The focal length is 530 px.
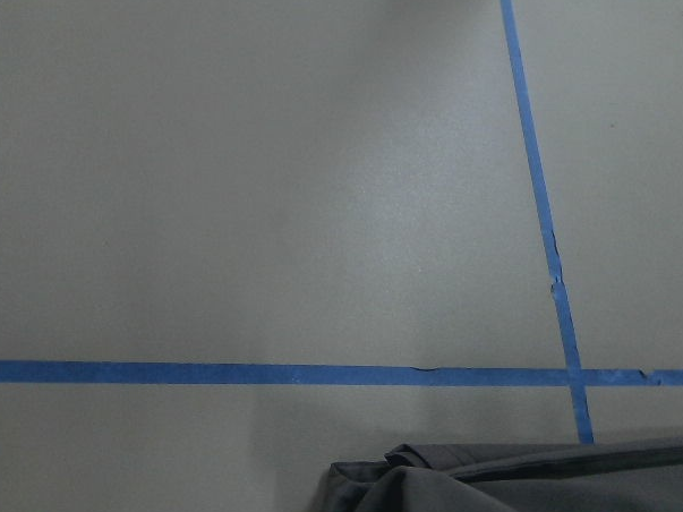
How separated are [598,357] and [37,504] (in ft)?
1.00

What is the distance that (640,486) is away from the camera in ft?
0.94

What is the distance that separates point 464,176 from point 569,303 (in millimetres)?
103

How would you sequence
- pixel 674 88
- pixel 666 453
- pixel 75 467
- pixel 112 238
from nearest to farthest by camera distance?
1. pixel 75 467
2. pixel 112 238
3. pixel 666 453
4. pixel 674 88

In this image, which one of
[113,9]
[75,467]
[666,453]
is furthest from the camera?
[113,9]

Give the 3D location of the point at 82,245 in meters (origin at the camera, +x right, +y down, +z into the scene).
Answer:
(-0.132, -0.005, 0.270)

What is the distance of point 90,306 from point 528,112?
0.31 metres

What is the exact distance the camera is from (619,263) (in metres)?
0.35

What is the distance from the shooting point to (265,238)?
11.60 inches

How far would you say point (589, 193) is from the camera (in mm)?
364

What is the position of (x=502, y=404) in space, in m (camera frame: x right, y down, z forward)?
(0.090, 0.083, 0.292)

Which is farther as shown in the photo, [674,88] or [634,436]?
[674,88]

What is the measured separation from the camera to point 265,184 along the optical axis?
30.7 cm

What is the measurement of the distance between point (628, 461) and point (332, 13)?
33.7cm

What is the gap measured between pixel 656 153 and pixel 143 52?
14.46 inches

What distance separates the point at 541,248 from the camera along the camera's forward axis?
337 mm

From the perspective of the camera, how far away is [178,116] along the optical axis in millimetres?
310

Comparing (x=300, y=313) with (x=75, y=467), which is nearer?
(x=75, y=467)

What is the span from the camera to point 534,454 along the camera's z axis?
27.7 centimetres

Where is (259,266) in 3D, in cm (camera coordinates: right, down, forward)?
(-4.4, 0.6, 28.8)

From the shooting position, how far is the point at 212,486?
0.803 feet

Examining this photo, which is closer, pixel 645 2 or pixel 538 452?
pixel 538 452

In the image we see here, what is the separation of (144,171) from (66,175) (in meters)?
0.04
